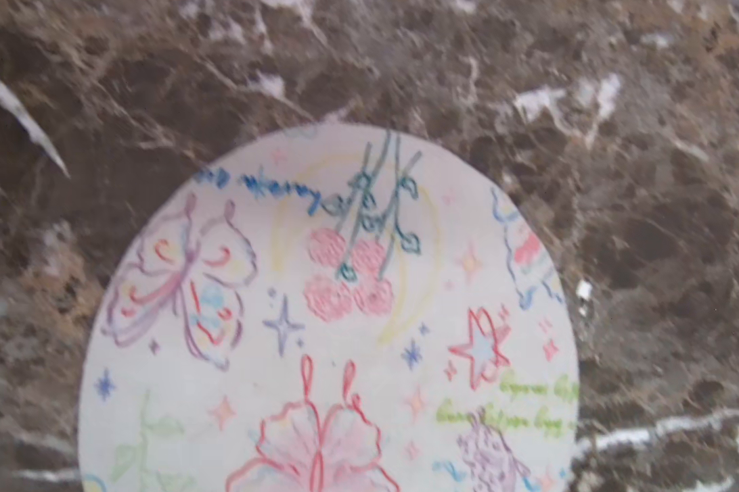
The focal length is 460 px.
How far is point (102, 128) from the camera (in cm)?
14.1
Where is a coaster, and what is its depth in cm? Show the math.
Pixel: (327, 415)
Edge pixels: (82, 382), (573, 433)
Apparent size = sqrt((573 - 82)^2 + (433 - 382)^2) = 494 px
Physical size ≈ 17.0 cm
Distance from the camera = focal length * physical size / apparent size = 460 * 17.0 / 494 = 15.8 cm
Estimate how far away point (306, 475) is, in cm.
15.4
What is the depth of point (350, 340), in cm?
15.5
